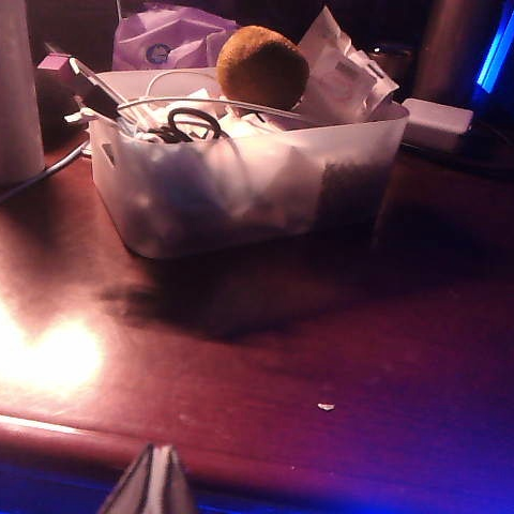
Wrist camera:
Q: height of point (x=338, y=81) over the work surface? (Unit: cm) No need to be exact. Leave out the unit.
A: 10
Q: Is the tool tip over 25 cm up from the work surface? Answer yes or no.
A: no
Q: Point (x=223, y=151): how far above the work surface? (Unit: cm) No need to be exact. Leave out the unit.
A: 8
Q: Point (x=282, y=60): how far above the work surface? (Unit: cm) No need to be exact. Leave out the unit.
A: 11
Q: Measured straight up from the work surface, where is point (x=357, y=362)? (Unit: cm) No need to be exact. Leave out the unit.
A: 0
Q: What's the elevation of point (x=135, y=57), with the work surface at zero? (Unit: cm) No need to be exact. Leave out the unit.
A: 5
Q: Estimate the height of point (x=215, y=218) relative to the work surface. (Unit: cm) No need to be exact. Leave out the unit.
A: 3
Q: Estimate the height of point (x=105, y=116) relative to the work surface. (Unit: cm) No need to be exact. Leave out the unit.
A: 9
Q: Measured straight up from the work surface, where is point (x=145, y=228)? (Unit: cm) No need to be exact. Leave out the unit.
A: 2
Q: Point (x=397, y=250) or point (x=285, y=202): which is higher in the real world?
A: point (x=285, y=202)
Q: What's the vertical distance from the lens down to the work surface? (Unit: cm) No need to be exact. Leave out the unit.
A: 20
